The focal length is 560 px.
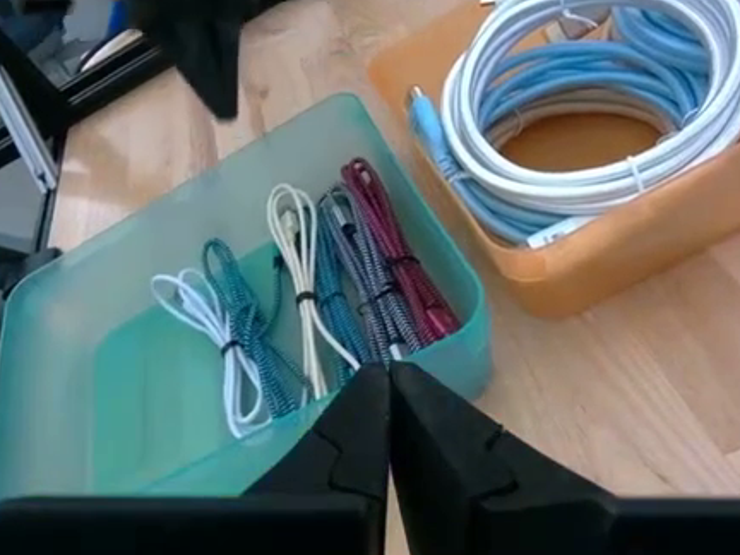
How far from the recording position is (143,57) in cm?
61.3

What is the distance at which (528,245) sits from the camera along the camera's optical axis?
23.4 cm

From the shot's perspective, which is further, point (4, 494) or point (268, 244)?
point (268, 244)

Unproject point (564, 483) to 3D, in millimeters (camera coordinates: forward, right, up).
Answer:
(62, 21, -23)

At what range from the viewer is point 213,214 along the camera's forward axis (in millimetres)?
379

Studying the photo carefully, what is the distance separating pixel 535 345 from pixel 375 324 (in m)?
0.08

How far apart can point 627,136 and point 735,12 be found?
3.37 inches

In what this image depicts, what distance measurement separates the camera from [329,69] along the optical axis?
0.48 m

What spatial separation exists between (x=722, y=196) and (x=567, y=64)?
116 mm

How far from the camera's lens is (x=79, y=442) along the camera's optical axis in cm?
33.8

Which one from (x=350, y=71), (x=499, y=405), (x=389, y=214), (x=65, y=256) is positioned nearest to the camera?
(x=499, y=405)

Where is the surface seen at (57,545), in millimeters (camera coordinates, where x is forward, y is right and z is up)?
(34, -20, -17)

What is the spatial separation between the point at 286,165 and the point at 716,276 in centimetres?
24.5

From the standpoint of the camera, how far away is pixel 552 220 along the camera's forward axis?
0.24 meters

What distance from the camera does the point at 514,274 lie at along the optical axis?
0.23 meters

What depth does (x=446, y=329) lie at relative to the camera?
0.28 m

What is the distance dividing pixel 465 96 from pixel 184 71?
16.9 centimetres

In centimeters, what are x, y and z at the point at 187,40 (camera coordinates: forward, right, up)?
(31.0, -10.4, 13.5)

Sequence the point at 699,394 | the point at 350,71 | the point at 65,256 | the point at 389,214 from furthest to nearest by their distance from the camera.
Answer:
the point at 350,71
the point at 65,256
the point at 389,214
the point at 699,394

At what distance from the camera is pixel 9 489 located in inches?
10.90

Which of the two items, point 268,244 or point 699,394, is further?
point 268,244

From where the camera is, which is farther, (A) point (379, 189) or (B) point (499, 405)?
(A) point (379, 189)

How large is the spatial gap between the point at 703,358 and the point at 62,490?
337mm
